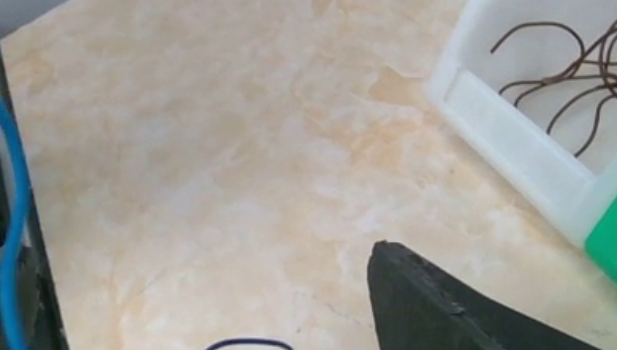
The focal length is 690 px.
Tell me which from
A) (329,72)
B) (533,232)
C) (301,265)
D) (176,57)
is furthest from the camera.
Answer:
(176,57)

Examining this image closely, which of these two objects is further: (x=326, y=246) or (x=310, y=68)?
(x=310, y=68)

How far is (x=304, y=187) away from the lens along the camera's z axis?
0.40 meters

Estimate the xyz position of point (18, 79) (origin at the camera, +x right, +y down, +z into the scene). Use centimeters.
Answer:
(-25.5, -8.3, 57.1)

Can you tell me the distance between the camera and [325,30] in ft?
1.61

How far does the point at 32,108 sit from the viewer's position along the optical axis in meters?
0.54

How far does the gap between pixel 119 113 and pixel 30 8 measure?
26.0cm

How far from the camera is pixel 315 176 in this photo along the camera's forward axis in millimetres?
406

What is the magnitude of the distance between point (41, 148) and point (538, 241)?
1.158ft

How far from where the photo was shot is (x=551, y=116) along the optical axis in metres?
0.38

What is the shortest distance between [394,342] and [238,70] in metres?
0.38

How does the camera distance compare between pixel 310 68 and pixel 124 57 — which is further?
pixel 124 57

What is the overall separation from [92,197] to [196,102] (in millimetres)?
99

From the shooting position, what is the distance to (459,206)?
36.6 cm

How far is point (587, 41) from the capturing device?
387 millimetres

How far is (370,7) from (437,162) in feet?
0.51

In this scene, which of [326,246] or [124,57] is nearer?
[326,246]

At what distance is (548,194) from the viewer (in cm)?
31.7

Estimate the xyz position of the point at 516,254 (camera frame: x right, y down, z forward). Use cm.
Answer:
(9.7, 3.7, 34.0)

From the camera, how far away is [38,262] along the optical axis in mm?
427

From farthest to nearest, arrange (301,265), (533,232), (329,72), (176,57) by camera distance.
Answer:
(176,57) > (329,72) > (301,265) > (533,232)

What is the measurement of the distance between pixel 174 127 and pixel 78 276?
0.407ft

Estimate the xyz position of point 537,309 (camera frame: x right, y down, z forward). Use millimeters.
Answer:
(100, 60, 320)
